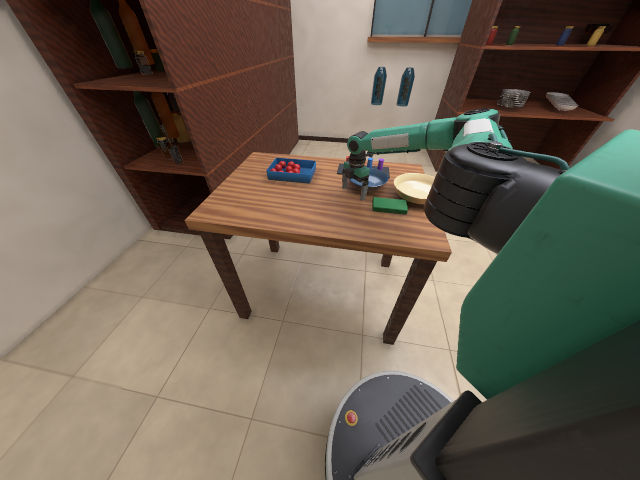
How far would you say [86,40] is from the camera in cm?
135.6

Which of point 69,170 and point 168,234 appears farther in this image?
point 168,234

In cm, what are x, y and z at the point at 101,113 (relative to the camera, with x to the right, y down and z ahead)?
(-142.5, -82.5, 147.9)

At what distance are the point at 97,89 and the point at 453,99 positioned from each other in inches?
129.33

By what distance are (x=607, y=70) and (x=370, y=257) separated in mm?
3312

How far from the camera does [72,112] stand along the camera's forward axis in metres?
1.442

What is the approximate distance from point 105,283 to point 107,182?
2.453 ft

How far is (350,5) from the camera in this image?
269.7 centimetres

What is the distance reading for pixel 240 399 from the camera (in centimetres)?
112.9

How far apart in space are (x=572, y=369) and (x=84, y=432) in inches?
67.71

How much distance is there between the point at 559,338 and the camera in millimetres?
210

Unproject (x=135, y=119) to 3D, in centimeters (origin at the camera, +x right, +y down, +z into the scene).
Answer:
(-138.6, -90.5, 170.4)

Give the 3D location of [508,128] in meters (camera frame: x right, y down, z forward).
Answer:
(2.591, -1.533, 3.117)

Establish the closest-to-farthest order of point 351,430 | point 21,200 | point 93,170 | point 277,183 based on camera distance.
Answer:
point 351,430
point 277,183
point 21,200
point 93,170

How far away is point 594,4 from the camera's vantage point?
2292 mm

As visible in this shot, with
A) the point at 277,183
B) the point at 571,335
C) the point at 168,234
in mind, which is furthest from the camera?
the point at 168,234

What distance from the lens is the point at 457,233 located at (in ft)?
1.100

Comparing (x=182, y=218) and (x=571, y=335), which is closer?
(x=571, y=335)

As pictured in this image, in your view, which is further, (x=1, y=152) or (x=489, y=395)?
(x=1, y=152)

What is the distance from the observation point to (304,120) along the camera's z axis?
3645 millimetres

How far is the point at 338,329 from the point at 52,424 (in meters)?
1.435

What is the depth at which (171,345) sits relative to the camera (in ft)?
4.338

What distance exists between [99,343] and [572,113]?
15.178 ft
